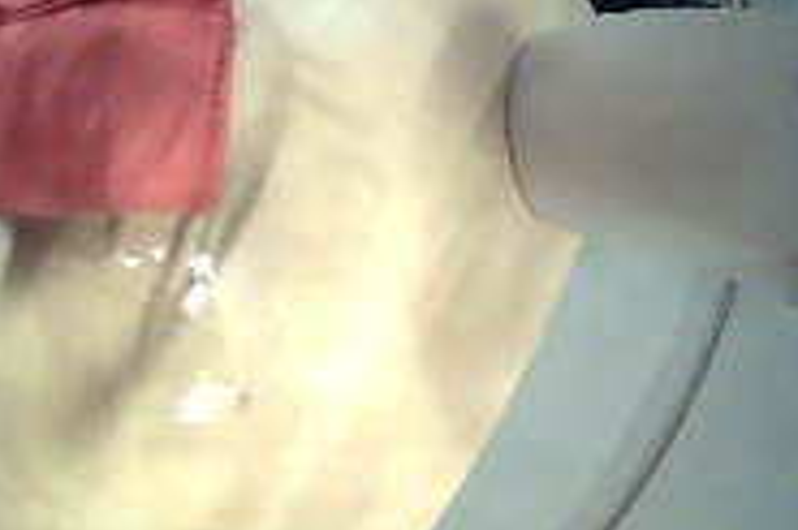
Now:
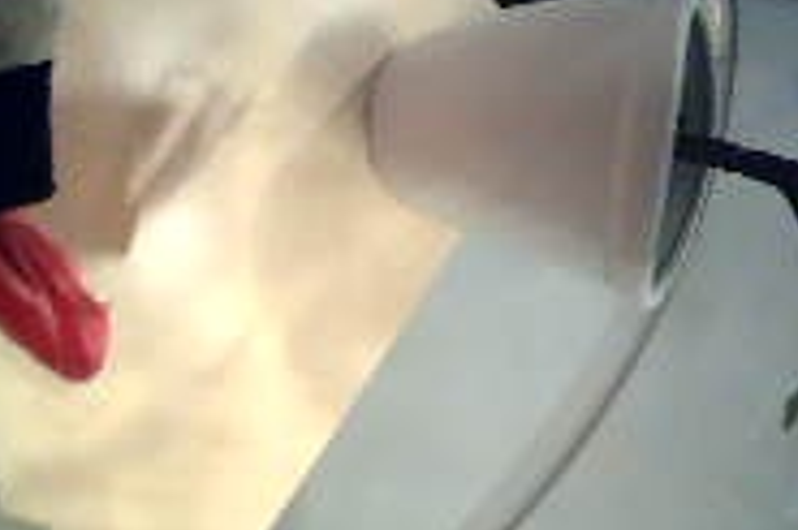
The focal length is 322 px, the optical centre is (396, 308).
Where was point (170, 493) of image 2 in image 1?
out of view
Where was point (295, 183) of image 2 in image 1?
[447, 204]
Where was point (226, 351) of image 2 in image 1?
[377, 408]
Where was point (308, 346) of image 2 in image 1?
[455, 384]
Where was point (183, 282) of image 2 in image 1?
[331, 341]
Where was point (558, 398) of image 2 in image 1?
[649, 386]
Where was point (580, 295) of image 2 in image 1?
[657, 277]
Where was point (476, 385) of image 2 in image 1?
[563, 383]
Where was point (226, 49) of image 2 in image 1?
[359, 39]
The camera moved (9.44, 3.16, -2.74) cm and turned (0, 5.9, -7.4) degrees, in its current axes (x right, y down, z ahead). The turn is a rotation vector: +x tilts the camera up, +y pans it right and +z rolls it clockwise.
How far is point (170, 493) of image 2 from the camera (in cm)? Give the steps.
In image 1: out of view, so can't triangulate
Estimated depth ≈ 25.9 cm
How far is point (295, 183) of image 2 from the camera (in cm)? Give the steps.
In image 1: (447, 204)
Lens distortion: too large to triangulate
Estimated depth ≈ 22.3 cm
